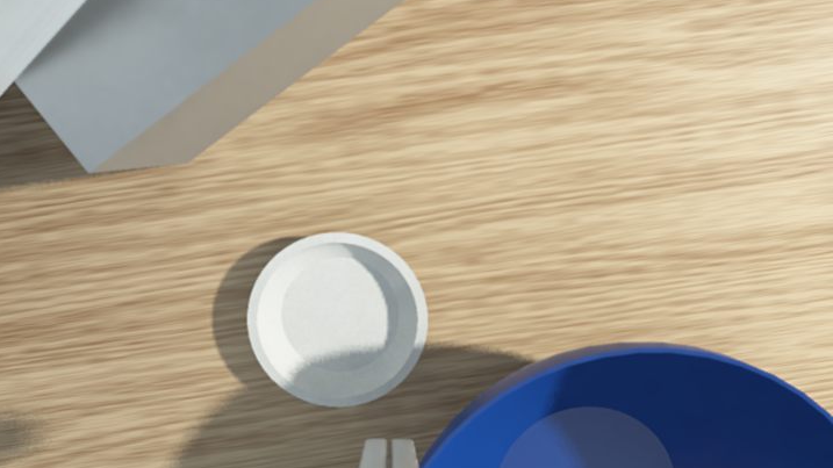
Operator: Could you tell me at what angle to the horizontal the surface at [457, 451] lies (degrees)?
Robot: 45°
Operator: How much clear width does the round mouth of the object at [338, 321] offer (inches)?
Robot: 2 in
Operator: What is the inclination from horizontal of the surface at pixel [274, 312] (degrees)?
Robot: 37°
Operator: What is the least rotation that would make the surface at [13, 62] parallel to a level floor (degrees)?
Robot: 90°
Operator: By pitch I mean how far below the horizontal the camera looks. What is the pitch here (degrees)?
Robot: 81°
